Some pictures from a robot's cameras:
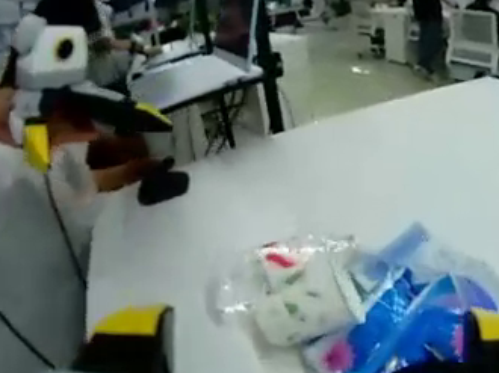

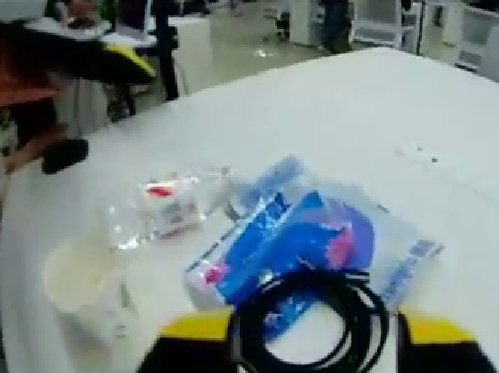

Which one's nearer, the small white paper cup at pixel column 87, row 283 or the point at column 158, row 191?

small white paper cup at pixel column 87, row 283

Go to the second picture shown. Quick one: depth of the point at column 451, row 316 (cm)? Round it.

22

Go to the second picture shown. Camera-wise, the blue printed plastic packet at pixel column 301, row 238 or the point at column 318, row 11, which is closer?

blue printed plastic packet at pixel column 301, row 238

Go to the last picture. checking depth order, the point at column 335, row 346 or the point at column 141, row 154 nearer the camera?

point at column 335, row 346

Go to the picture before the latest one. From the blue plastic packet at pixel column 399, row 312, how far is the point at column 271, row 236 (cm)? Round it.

20

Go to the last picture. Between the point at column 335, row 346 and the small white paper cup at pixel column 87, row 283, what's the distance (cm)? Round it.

19

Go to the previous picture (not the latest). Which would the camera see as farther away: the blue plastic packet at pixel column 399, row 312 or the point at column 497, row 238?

point at column 497, row 238

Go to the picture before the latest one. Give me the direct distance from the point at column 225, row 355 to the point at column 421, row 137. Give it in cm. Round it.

51

